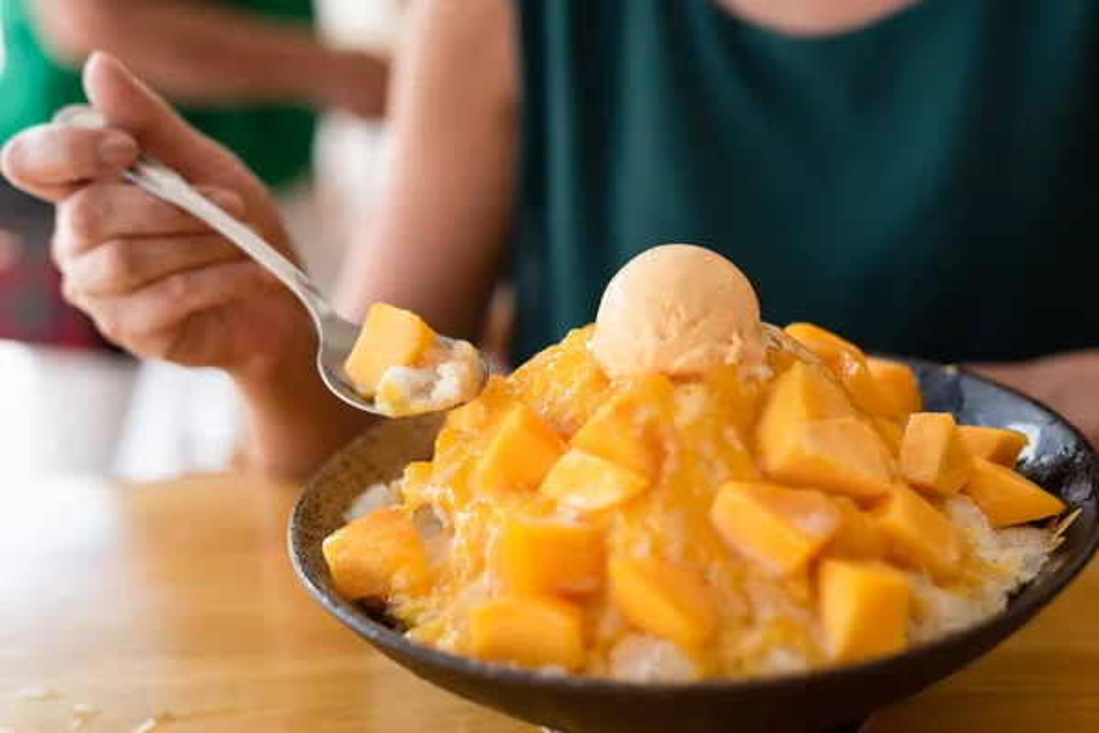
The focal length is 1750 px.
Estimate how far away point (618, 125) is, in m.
0.794
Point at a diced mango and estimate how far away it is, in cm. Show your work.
Location: (775, 523)
Edge pixels: (711, 512), (834, 534)
Size in pixels = sqrt((834 - 711)^2 + (534 - 512)^2) = 125 px
Actual size: about 3.0 cm
Distance = focal length * actual size / size in pixels = 1750 * 3.0 / 125 = 42.0 cm
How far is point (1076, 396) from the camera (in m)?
0.644
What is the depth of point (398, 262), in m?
0.775
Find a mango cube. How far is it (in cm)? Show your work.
Location: (828, 457)
Edge pixels: (761, 448), (889, 466)
Size in pixels = sqrt((889 - 761)^2 + (466 - 448)^2) = 129 px
Actual size: about 3.2 cm
Distance = focal length * actual size / size in pixels = 1750 * 3.2 / 129 = 43.4 cm
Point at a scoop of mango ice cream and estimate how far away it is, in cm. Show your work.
Location: (678, 316)
Edge pixels: (596, 319), (759, 312)
Size in pixels = sqrt((759 - 596)^2 + (319 - 312)^2) = 163 px
Actual size: about 4.3 cm
Distance = focal length * actual size / size in pixels = 1750 * 4.3 / 163 = 46.2 cm
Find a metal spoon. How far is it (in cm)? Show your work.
Location: (262, 255)
Edge pixels: (76, 105), (478, 391)
Size in pixels = sqrt((478 - 76)^2 + (391 - 105)^2) = 493 px
Actual size: about 16.1 cm
Distance = focal length * actual size / size in pixels = 1750 * 16.1 / 493 = 57.2 cm
